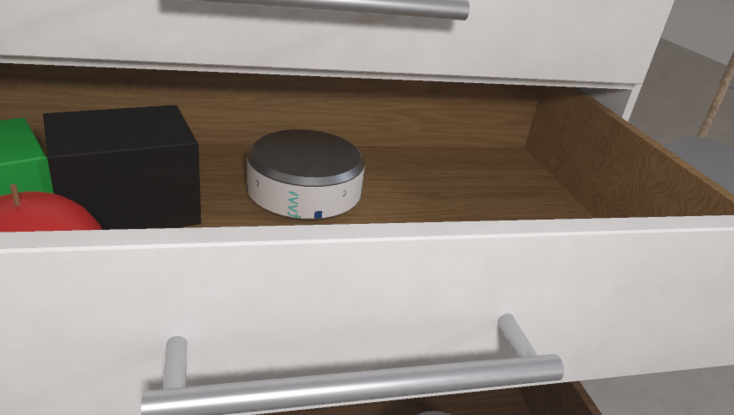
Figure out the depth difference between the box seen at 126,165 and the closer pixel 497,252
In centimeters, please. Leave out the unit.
9.6
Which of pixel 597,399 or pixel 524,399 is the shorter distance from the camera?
pixel 524,399
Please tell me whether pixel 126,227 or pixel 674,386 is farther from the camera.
pixel 674,386
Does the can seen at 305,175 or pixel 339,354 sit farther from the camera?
can seen at 305,175
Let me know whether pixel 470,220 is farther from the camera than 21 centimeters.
Yes.
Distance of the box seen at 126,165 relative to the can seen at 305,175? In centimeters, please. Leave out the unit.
11.0
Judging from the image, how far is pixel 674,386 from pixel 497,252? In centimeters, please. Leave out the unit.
174.4
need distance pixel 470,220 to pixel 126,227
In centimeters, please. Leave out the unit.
23.8
